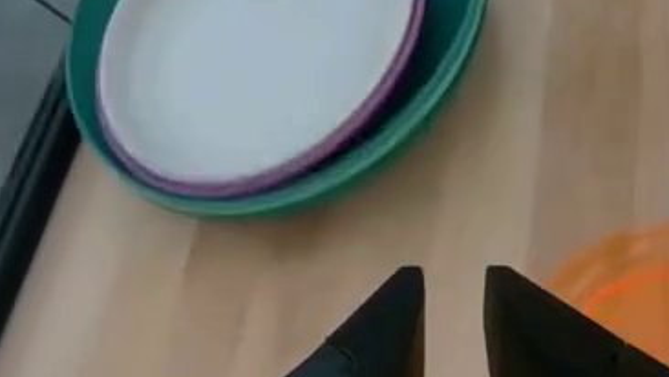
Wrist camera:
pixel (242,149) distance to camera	29.7 cm
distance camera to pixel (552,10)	32.3 cm
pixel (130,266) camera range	36.2 cm
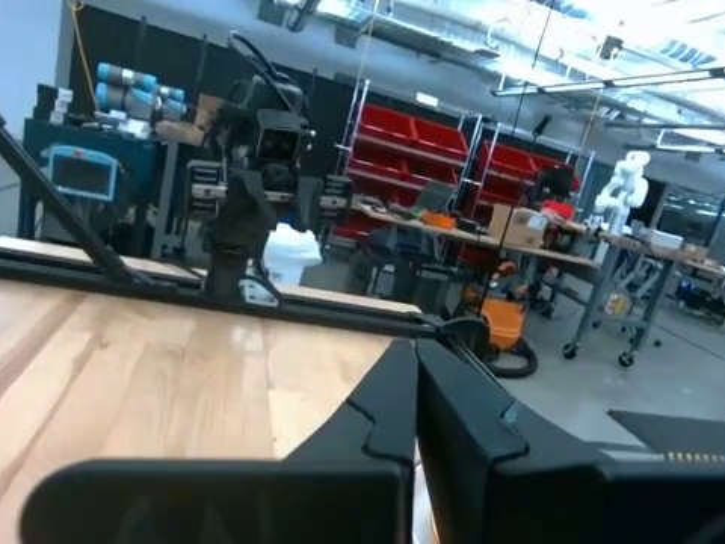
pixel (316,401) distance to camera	54.1 cm
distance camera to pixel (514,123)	508.4 cm
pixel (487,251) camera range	362.5 cm
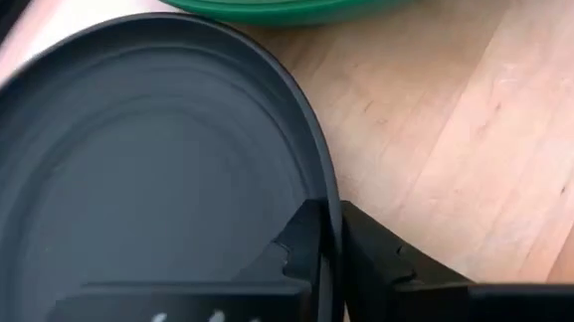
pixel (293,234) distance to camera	7.8 cm
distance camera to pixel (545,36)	10.8 cm
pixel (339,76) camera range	12.8 cm
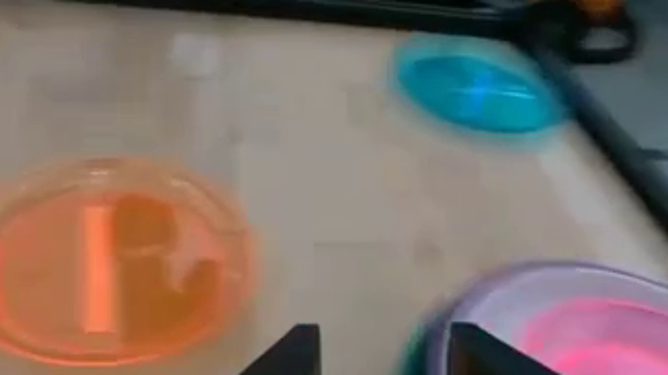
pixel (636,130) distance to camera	252.0 cm
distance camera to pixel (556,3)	69.0 cm
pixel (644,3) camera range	366.8 cm
